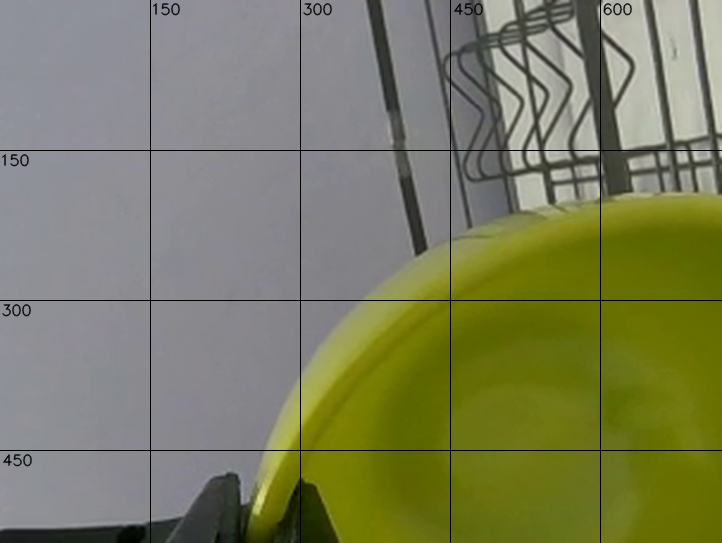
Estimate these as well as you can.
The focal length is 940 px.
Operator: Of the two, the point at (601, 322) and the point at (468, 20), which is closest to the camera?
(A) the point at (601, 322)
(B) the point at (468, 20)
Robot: A
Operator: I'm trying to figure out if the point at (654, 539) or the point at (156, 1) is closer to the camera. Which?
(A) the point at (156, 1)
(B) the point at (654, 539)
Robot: B
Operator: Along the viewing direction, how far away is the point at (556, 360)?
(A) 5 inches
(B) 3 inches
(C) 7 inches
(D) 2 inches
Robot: C
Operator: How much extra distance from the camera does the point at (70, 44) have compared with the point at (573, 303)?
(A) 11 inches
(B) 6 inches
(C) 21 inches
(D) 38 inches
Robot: C
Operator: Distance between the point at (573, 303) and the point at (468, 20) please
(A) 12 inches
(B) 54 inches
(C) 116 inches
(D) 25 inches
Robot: D
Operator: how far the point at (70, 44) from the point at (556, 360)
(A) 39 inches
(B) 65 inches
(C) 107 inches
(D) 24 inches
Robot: D
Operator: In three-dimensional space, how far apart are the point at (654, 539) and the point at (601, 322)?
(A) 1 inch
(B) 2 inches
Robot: B
